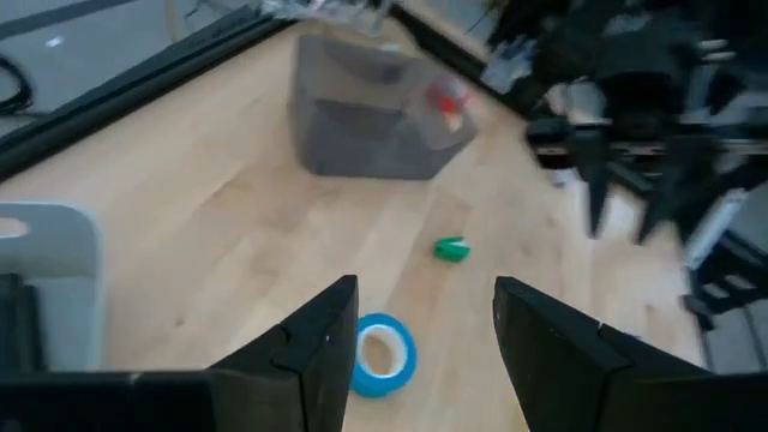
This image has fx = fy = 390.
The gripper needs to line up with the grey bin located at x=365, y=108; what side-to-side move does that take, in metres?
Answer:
left: 0.041 metres
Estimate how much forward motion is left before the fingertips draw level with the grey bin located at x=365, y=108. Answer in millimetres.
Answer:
~435 millimetres
